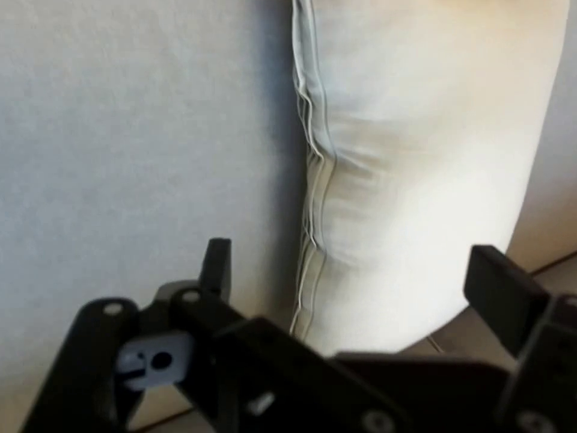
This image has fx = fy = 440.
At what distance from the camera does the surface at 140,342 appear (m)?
About 0.107 meters.

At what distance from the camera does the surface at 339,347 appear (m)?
About 0.432 meters.

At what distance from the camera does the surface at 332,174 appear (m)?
About 0.355 meters.

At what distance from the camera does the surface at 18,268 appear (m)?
About 0.339 meters.

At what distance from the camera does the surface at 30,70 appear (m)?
About 0.294 meters.

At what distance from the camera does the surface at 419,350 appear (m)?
About 0.660 meters.

